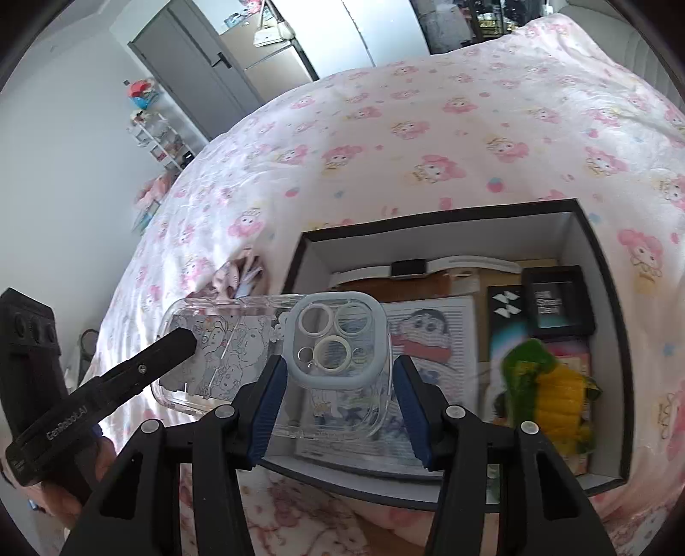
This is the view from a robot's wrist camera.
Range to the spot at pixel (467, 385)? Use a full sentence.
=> Measured from the camera, the spot at pixel (467, 385) is 7.8 in away.
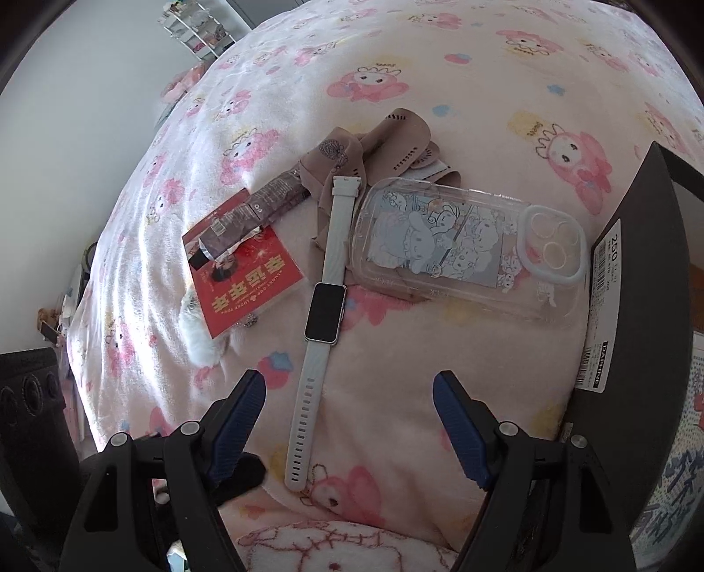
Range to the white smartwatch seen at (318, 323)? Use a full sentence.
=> Measured from the camera, the white smartwatch seen at (318, 323) is 7.3 in away.
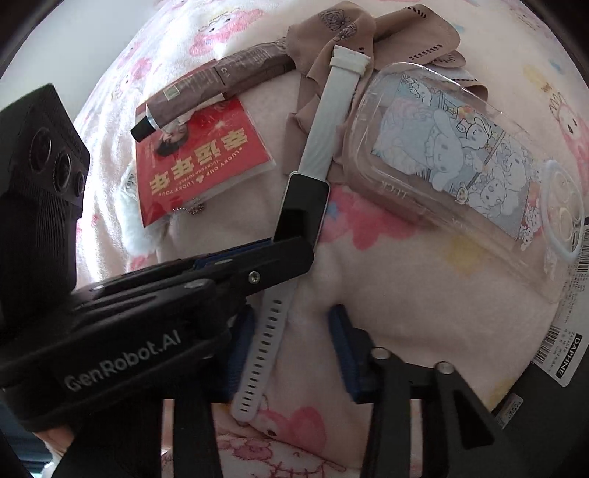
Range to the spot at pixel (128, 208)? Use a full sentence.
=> Measured from the camera, the spot at pixel (128, 208) is 5.3 in away.
